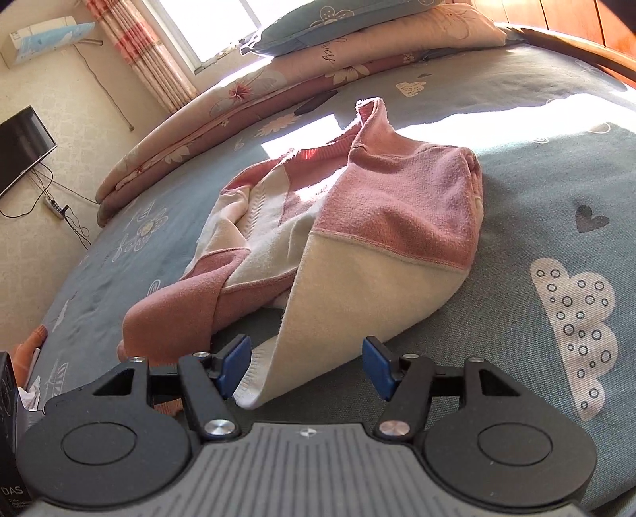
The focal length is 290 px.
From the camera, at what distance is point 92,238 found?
1.677 m

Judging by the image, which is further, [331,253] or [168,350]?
[168,350]

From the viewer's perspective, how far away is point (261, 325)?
288 millimetres

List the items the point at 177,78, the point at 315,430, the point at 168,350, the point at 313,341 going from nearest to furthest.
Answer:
1. the point at 315,430
2. the point at 313,341
3. the point at 168,350
4. the point at 177,78

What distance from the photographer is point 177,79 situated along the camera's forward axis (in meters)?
2.018

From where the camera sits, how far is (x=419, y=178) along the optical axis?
11.14 inches

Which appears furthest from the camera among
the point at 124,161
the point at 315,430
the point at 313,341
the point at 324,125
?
the point at 124,161

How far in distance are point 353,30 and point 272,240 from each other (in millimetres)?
843

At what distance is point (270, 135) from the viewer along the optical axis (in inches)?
29.06

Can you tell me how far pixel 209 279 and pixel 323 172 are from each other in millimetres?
252

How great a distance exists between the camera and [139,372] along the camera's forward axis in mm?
72

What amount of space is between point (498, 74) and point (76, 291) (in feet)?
4.393

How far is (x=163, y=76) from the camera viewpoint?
1984 mm

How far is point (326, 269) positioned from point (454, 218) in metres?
0.119

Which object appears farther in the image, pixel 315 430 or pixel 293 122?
pixel 293 122

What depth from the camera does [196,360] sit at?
8.9 centimetres

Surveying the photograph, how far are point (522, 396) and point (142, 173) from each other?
56.26 inches

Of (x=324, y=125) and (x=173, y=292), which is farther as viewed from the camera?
(x=324, y=125)

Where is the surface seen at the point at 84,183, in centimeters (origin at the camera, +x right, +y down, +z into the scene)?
(-166.3, -67.1, 167.3)

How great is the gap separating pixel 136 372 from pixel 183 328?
0.214m

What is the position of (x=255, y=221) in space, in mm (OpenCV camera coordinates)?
(-79, -79, 438)

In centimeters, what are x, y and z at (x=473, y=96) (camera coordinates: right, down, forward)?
(30.8, -32.7, 41.3)

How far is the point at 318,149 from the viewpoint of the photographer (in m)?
0.446
